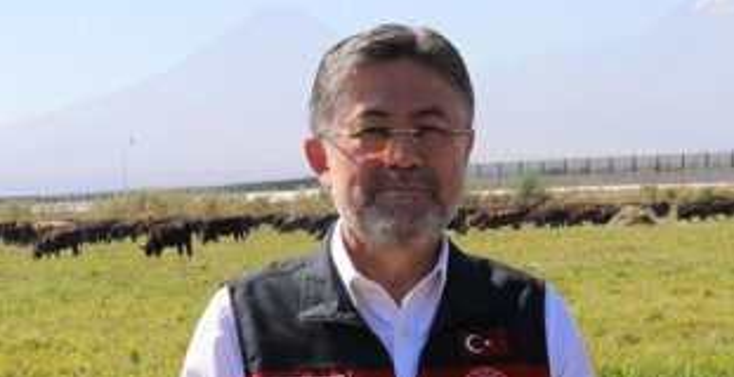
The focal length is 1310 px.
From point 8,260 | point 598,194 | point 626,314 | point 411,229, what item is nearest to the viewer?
point 411,229

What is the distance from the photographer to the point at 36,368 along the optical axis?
1242 centimetres

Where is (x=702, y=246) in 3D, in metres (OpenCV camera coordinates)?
(7.74, 1.34, 30.37)

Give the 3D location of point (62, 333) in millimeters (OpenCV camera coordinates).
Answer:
(-3581, 1707, 15349)

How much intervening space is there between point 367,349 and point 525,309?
0.39m

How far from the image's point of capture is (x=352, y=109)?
9.52ft

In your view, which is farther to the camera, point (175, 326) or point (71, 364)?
point (175, 326)

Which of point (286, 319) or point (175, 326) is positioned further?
point (175, 326)

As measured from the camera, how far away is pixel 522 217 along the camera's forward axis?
50278 mm

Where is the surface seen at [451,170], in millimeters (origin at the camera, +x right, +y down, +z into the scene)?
(190, -39, 2954)

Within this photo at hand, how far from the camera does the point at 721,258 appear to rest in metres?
25.5

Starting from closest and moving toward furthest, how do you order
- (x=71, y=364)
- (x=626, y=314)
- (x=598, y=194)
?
(x=71, y=364) → (x=626, y=314) → (x=598, y=194)

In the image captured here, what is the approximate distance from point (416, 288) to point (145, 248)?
111 ft

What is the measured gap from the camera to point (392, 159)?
2.86 meters

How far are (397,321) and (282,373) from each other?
0.29 m

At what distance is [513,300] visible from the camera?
3.04m

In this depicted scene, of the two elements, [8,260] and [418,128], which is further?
[8,260]

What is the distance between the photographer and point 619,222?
4762cm

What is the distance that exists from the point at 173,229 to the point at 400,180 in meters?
34.5

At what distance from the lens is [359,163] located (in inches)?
114

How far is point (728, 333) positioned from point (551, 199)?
2028 inches

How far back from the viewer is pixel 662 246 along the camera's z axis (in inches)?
1228

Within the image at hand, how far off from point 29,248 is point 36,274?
1357cm
